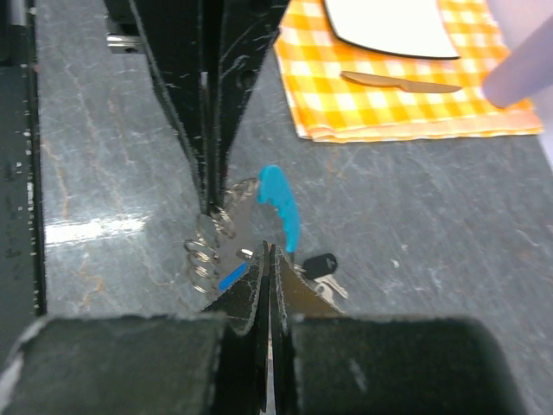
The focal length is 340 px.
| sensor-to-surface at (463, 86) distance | 522 millimeters |
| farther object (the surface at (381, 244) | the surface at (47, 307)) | the surface at (381, 244) |
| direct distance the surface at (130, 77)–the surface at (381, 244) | 336 millimeters |
